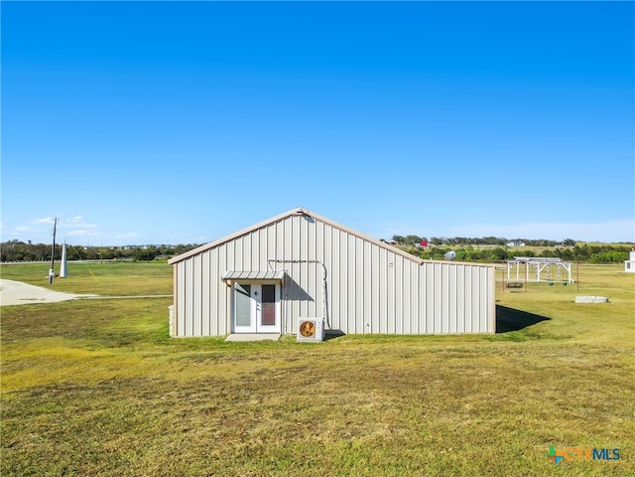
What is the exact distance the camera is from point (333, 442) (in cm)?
688

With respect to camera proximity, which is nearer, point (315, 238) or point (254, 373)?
point (254, 373)

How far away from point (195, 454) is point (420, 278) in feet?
39.8

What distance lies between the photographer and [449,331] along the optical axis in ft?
55.8

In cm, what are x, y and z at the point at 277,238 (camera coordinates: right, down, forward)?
(-157, -2, 1719)

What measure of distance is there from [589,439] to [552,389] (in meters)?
2.61

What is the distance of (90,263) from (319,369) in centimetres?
7862

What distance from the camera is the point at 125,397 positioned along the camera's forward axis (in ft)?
30.4

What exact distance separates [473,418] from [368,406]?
6.24ft

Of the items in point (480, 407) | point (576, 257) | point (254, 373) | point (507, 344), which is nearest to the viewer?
point (480, 407)

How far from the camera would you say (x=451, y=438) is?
6953mm

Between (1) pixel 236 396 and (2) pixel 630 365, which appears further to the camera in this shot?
(2) pixel 630 365

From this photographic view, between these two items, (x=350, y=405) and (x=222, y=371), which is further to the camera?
(x=222, y=371)

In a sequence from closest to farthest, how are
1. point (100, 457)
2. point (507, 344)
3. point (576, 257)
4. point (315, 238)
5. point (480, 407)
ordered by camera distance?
point (100, 457)
point (480, 407)
point (507, 344)
point (315, 238)
point (576, 257)

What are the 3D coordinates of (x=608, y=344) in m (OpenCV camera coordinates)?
(9.25, 3.36, 13.98)

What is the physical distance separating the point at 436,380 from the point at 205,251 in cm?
1020

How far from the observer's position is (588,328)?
17109mm

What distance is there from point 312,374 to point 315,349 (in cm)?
328

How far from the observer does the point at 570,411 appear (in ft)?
26.4

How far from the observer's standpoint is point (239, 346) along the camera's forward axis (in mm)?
14812

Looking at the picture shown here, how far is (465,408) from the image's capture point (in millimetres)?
8211

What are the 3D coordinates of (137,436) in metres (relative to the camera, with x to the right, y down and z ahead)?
(-2.94, 3.23, 7.19)

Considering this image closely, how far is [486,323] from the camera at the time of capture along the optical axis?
1703 centimetres
